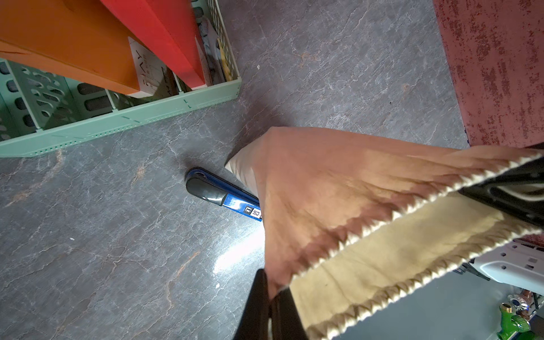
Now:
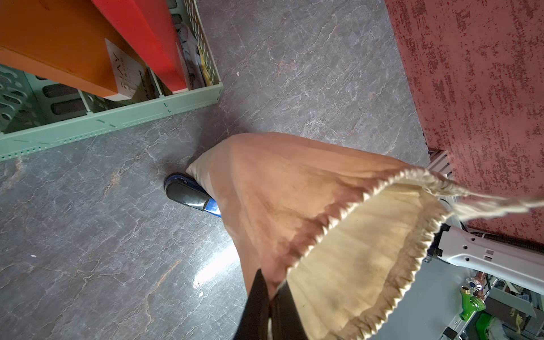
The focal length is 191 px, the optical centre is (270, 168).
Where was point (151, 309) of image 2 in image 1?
[172, 295]
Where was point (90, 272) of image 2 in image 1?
[119, 257]
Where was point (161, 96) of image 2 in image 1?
[180, 93]
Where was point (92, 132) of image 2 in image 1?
[119, 127]
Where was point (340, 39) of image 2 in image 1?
[371, 25]
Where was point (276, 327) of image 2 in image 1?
on the gripper
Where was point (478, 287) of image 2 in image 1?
[523, 306]
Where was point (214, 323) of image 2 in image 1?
[230, 314]
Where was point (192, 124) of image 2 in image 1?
[212, 119]
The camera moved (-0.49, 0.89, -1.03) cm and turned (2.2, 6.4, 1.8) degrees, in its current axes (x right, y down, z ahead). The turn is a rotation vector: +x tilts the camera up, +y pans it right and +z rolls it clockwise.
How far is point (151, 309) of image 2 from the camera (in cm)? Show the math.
Match in image 1: (172, 295)
Lens distortion: small, but non-square pixels can throw off triangulation
Estimated depth ≈ 33.4 cm
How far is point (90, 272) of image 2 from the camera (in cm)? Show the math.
Match in image 1: (119, 257)
Lens distortion: small, but non-square pixels can throw off triangulation
Estimated depth ≈ 30.2 cm
